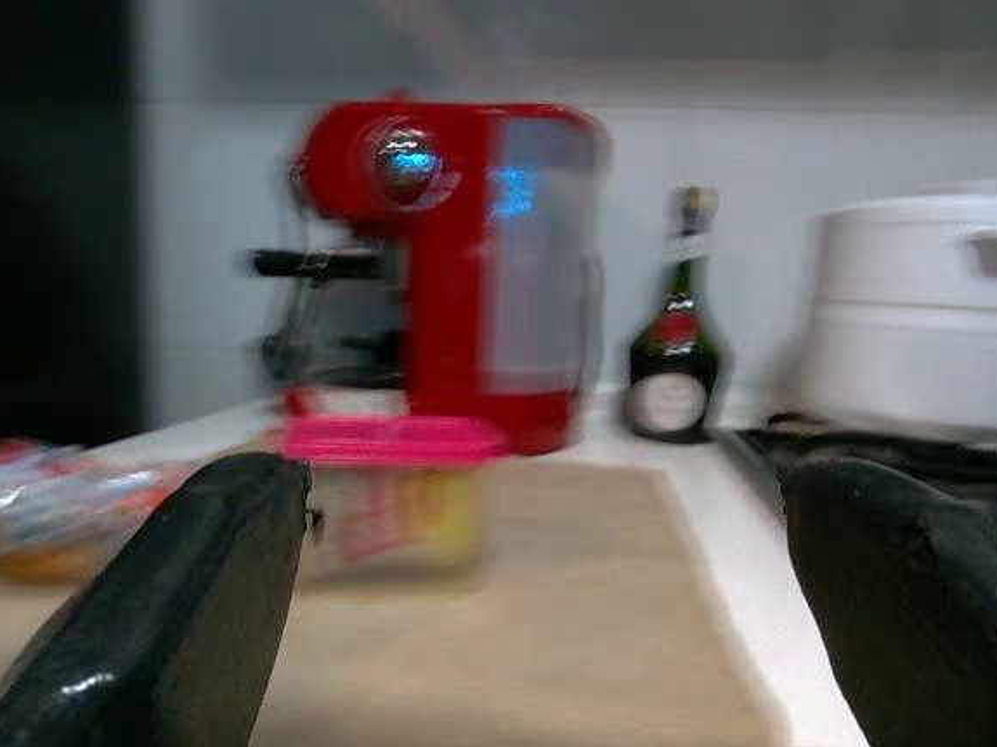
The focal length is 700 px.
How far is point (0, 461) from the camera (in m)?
0.267
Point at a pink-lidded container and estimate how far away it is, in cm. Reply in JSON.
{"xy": [394, 477], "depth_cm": 28.0}
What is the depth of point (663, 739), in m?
0.212
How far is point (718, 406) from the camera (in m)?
0.704
